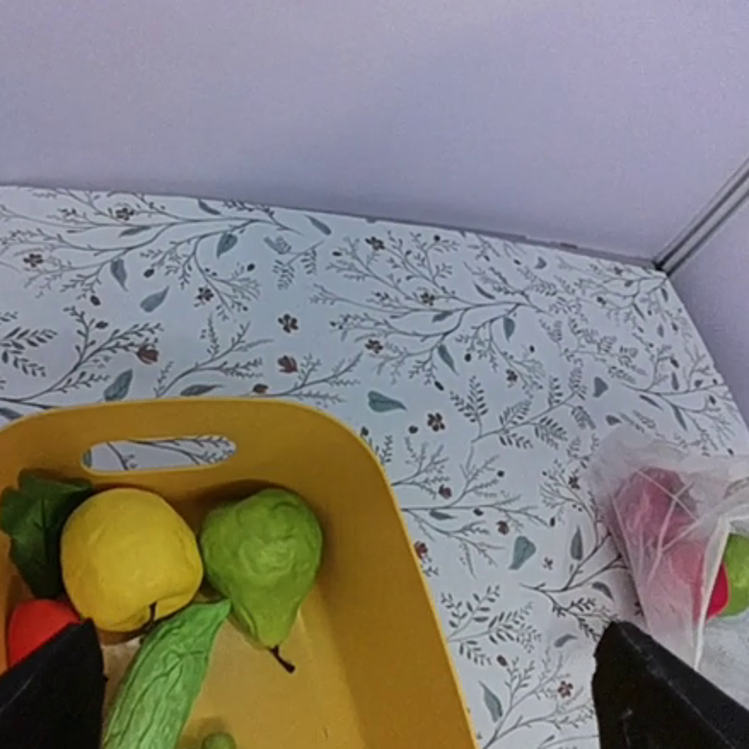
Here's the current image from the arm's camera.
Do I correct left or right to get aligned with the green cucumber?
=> left
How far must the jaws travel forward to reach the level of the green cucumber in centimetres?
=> 10
